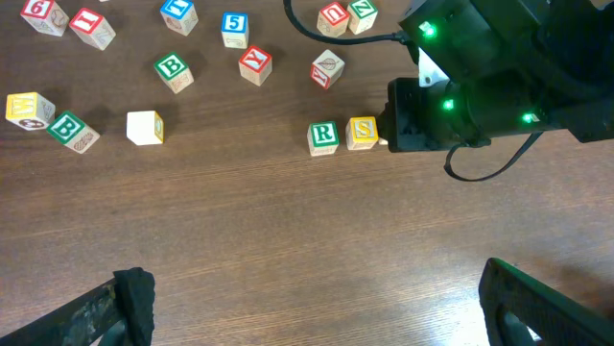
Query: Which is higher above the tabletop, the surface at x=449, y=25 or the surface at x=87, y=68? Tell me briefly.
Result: It's the surface at x=449, y=25.
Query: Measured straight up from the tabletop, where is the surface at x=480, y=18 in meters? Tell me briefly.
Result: Its height is 0.226 m.
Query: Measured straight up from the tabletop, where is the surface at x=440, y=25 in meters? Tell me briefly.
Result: It's 0.216 m up.
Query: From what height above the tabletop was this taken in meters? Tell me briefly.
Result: It's 0.361 m up.
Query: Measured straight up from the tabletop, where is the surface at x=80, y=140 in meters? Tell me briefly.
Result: Its height is 0.020 m.
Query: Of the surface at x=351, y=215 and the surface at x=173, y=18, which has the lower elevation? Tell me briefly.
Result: The surface at x=351, y=215 is lower.
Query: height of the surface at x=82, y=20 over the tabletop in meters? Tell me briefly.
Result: It's 0.032 m up.
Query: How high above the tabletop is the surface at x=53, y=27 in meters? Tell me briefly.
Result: Its height is 0.016 m.
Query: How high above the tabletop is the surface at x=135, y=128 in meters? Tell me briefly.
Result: Its height is 0.030 m.
